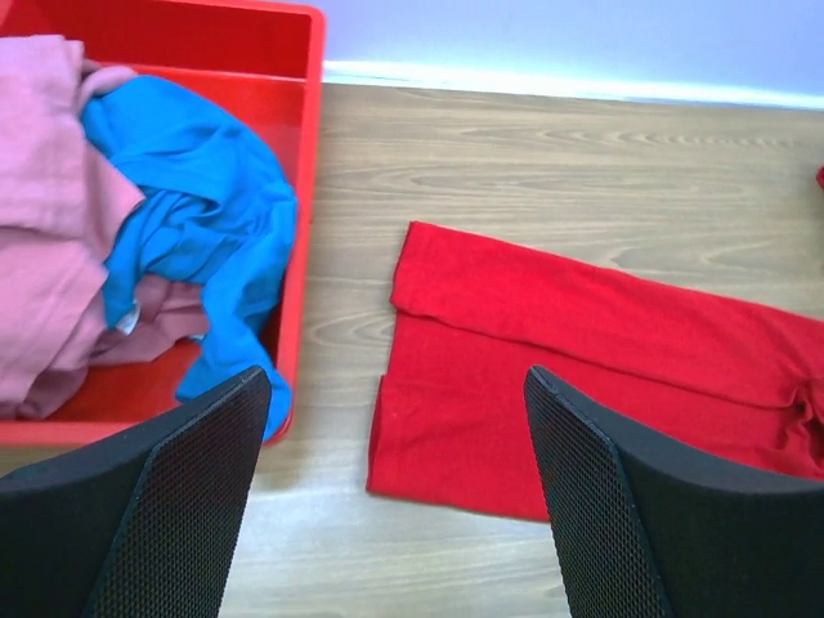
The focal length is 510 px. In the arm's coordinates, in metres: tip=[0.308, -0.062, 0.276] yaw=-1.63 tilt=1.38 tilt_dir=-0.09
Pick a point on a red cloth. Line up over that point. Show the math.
Red cloth: pixel (719, 372)
Going straight down, the gripper lands at: (359, 507)
Offset right in the picture ≈ 0.321 m
Offset up in the picture ≈ 0.117 m
Picture right, in the arm's axes = (cos(yaw), sin(yaw)) = (cos(-1.63), sin(-1.63)) = (-0.059, -0.998)
Picture up, in the arm's axes = (-sin(yaw), cos(yaw)) = (0.998, -0.059)
Move = offset right × picture right + offset up × picture up = 0.321 × (-0.059, -0.998) + 0.117 × (0.998, -0.059) = (0.098, -0.327) m
Goal = tip + move = (0.308, -0.062) + (0.098, -0.327) = (0.406, -0.389) m
Distance to move = √(0.098² + (-0.327)²) = 0.341 m
Lined up already (within 0.02 m)? 0.341 ≥ 0.02, so no
